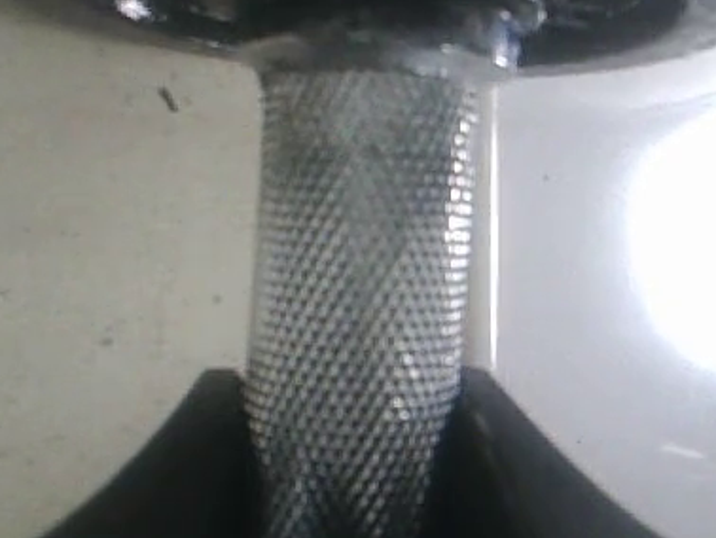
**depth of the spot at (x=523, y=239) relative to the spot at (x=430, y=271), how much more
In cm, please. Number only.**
12.4

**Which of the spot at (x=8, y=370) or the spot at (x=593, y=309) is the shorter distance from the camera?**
spot at (x=8, y=370)

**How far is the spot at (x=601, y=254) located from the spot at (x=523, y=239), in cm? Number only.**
3.6

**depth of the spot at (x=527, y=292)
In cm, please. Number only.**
22.2

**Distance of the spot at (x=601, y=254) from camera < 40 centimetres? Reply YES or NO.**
YES

